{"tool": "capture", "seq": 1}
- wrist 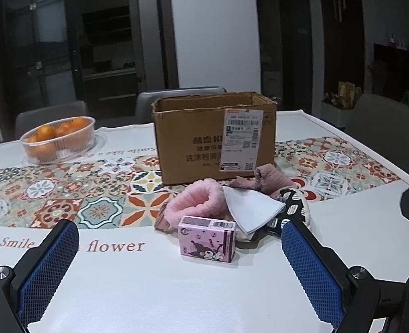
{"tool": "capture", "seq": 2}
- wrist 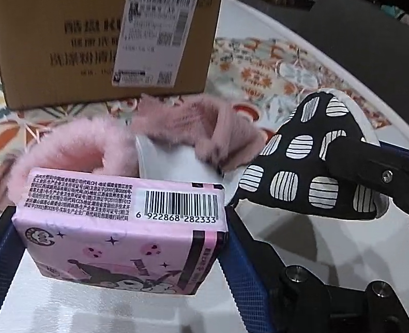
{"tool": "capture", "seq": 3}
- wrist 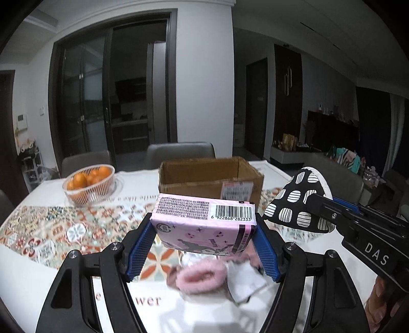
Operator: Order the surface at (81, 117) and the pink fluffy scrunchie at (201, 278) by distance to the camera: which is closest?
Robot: The pink fluffy scrunchie at (201, 278)
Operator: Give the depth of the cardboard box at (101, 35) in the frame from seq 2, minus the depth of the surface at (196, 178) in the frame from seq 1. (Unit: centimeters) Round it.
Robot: -21 cm
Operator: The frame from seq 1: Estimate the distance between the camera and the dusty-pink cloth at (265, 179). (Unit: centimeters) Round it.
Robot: 37 cm
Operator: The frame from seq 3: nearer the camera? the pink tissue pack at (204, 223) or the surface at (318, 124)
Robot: The pink tissue pack at (204, 223)
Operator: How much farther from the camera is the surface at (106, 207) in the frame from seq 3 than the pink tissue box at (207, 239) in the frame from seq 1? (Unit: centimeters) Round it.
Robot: 17 cm
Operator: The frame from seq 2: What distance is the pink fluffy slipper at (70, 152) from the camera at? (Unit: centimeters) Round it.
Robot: 18 cm
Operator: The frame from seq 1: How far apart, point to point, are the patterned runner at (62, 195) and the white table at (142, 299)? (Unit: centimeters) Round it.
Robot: 32 cm
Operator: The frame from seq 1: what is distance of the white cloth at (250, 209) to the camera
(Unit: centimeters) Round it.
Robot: 35 cm
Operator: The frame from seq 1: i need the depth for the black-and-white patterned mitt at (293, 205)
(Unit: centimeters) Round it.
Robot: 33 cm
